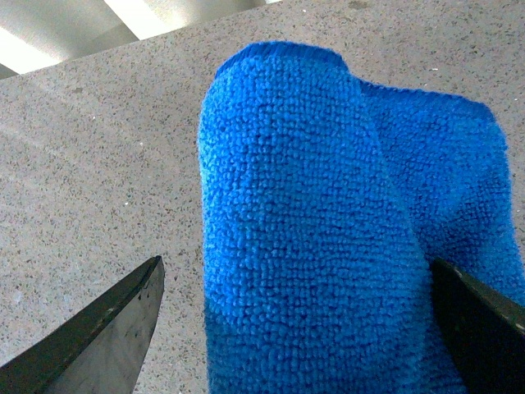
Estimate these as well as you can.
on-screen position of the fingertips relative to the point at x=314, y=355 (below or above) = above
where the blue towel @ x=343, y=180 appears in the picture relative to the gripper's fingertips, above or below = above
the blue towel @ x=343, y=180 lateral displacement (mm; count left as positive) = -13
